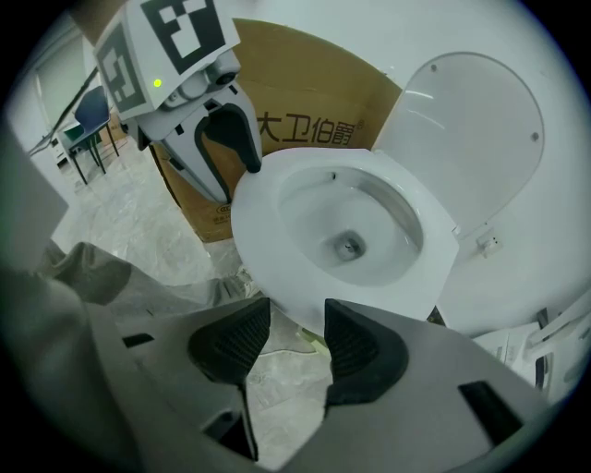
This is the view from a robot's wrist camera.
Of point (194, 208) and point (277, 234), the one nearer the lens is point (277, 234).
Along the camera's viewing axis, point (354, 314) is 2.7 inches out.
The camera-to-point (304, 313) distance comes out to 4.4 inches.
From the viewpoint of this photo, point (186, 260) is 19.5 inches away.
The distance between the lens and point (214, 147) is 10.7 inches.
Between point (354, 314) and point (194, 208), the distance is 19.3 inches.
